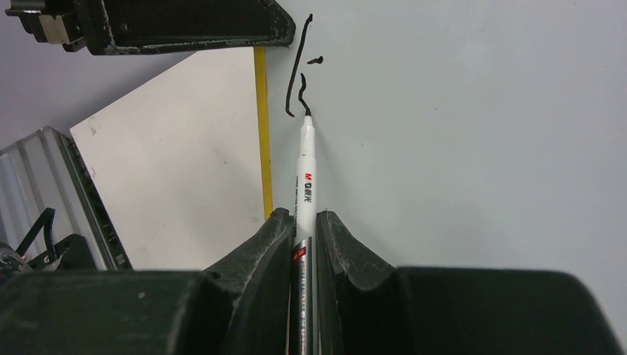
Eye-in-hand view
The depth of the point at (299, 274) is 4.6 in.
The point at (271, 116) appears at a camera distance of 7.2 in.
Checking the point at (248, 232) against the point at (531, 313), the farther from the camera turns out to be the point at (248, 232).
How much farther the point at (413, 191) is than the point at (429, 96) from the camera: 1.1 in.
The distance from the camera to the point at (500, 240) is 7.2 in.
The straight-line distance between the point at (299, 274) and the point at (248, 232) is 9.7 in.
